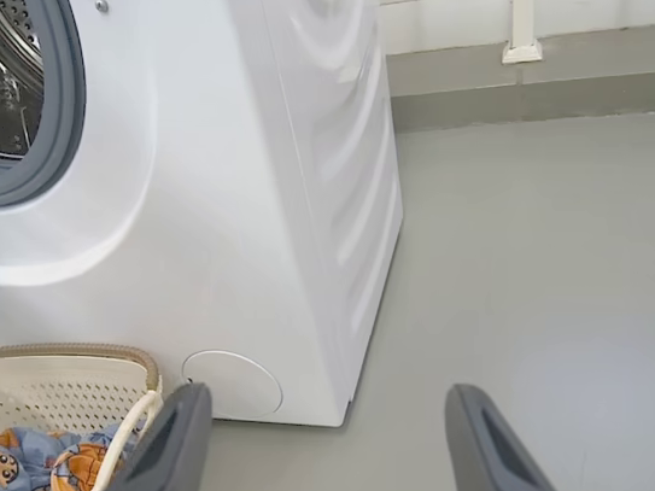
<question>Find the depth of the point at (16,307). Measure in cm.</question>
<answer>about 58.1 cm</answer>
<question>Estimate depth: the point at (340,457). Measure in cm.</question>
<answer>about 57.0 cm</answer>
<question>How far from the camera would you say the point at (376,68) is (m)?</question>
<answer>about 0.717 m</answer>
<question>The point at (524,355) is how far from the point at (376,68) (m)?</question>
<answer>about 0.364 m</answer>
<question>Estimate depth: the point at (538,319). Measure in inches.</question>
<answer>about 26.8 in</answer>
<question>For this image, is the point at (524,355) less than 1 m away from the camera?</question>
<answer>yes</answer>
